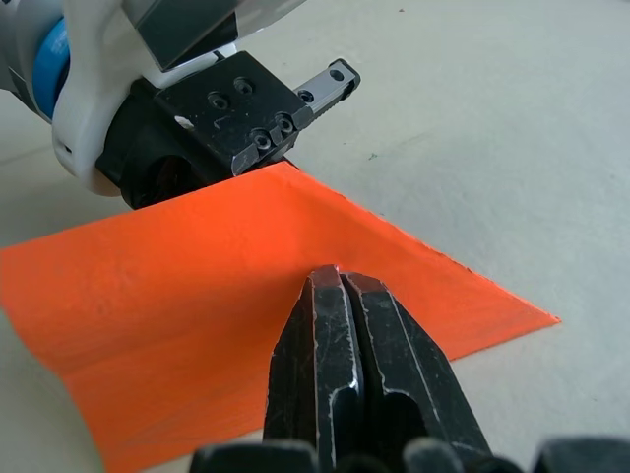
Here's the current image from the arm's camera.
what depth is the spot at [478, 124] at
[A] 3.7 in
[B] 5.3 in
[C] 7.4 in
[C] 7.4 in
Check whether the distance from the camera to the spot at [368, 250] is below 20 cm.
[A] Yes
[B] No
[A] Yes
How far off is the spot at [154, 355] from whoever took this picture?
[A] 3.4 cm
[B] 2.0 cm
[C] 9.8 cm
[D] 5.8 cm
[C] 9.8 cm
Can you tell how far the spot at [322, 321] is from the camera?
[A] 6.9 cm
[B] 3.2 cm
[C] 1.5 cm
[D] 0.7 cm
[A] 6.9 cm
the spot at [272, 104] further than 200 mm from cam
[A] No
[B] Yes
[A] No
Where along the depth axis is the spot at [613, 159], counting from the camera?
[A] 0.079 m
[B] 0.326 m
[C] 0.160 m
[C] 0.160 m
